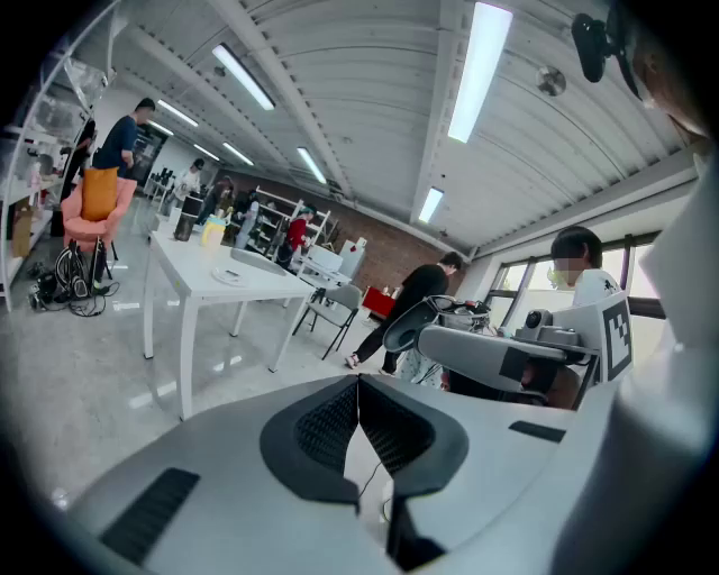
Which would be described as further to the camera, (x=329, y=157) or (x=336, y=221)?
(x=336, y=221)

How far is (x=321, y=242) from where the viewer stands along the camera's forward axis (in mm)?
3927

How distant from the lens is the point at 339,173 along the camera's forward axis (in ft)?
10.19

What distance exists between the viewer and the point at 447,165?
1816 millimetres

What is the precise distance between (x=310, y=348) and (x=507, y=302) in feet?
9.75

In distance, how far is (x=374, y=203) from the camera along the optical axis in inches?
151.87

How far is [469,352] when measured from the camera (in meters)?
0.10

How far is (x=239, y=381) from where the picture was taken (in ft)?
3.01

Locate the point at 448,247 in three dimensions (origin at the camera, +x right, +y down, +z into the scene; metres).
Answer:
(1.990, -0.856, 3.494)

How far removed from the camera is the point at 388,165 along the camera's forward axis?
2401mm

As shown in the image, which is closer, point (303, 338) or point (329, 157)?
point (303, 338)

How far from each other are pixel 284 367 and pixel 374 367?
1124 millimetres

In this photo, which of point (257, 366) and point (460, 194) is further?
point (460, 194)

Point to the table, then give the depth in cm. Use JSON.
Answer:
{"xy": [214, 281], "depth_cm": 48.1}

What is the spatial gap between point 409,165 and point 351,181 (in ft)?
5.15

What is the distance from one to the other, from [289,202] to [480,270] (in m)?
4.62

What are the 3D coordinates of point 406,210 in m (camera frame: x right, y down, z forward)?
(1.021, -1.645, 3.468)

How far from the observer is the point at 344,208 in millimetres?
3972
